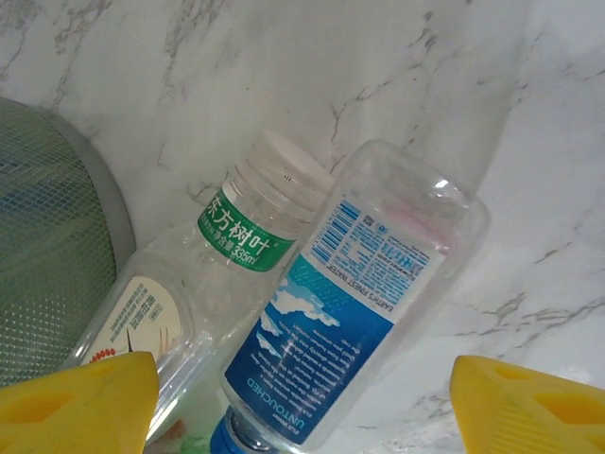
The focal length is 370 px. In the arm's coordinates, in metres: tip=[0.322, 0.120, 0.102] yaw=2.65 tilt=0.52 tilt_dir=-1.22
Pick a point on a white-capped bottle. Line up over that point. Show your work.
White-capped bottle: pixel (218, 266)
Spot straight below the gripper: (346, 328)
Offset right in the picture ≈ -0.053 m
Offset up in the picture ≈ 0.017 m
Picture right, in the arm's axes = (cos(yaw), sin(yaw)) = (cos(2.65), sin(2.65)) = (-0.882, 0.472)
Picture up, in the arm's axes = (-sin(yaw), cos(yaw)) = (-0.472, -0.882)
Move = offset right · picture right + offset up · picture up = -0.053 · (-0.882, 0.472) + 0.017 · (-0.472, -0.882) = (0.039, -0.040) m
Target = tip + move = (0.322, 0.120) + (0.039, -0.040) = (0.361, 0.080) m
Length of the move = √(0.039² + (-0.040)²) = 0.056 m
Lined up before moving (within 0.02 m)? 0.056 ≥ 0.02, so no
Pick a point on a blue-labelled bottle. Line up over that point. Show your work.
Blue-labelled bottle: pixel (350, 294)
Spot straight below the gripper: (346, 328)
Offset right in the picture ≈ 0.001 m
Offset up in the picture ≈ 0.012 m
Picture right, in the arm's axes = (cos(yaw), sin(yaw)) = (cos(2.65), sin(2.65)) = (-0.882, 0.472)
Picture up, in the arm's axes = (-sin(yaw), cos(yaw)) = (-0.472, -0.882)
Move = offset right · picture right + offset up · picture up = 0.001 · (-0.882, 0.472) + 0.012 · (-0.472, -0.882) = (-0.007, -0.010) m
Target = tip + move = (0.322, 0.120) + (-0.007, -0.010) = (0.315, 0.110) m
Length of the move = √((-0.007)² + (-0.010)²) = 0.012 m
Lined up before moving (within 0.02 m)? 0.012 < 0.02, so yes
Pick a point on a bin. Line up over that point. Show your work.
Bin: pixel (47, 218)
Spot straight below the gripper: (346, 328)
Offset right in the picture ≈ -0.154 m
Offset up in the picture ≈ 0.033 m
Picture right, in the arm's axes = (cos(yaw), sin(yaw)) = (cos(2.65), sin(2.65)) = (-0.882, 0.472)
Picture up, in the arm's axes = (-sin(yaw), cos(yaw)) = (-0.472, -0.882)
Move = offset right · picture right + offset up · picture up = -0.154 · (-0.882, 0.472) + 0.033 · (-0.472, -0.882) = (0.120, -0.102) m
Target = tip + move = (0.322, 0.120) + (0.120, -0.102) = (0.442, 0.018) m
Length of the move = √(0.120² + (-0.102)²) = 0.157 m
Lined up before moving (within 0.02 m)? 0.157 ≥ 0.02, so no
